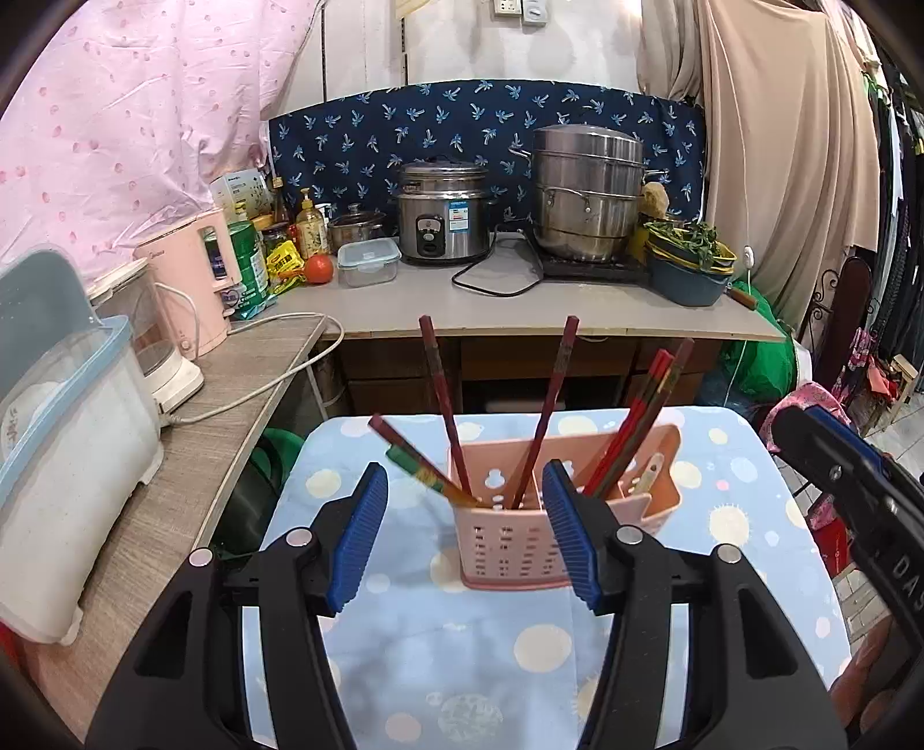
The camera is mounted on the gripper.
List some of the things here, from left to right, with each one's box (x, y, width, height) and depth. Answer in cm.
- pink electric kettle: [135, 208, 106, 150]; 43.5 cm
- green can: [204, 220, 65, 94]; 62.8 cm
- red tomato: [304, 254, 30, 30]; 80.2 cm
- stainless steel steamer pot: [329, 204, 57, 50]; 92.7 cm
- clear plastic food container: [337, 238, 63, 49]; 75.5 cm
- silver rice cooker: [397, 158, 94, 107]; 76.8 cm
- dark red chopstick: [419, 315, 53, 180]; 23.2 cm
- pink plastic utensil holder: [453, 425, 228, 165]; 24.4 cm
- dark red chopstick: [505, 316, 74, 193]; 23.7 cm
- stainless steel steamer pot: [510, 125, 150, 137]; 65.1 cm
- dark red chopstick: [583, 349, 91, 147]; 23.2 cm
- dark red chopstick: [593, 338, 101, 160]; 21.9 cm

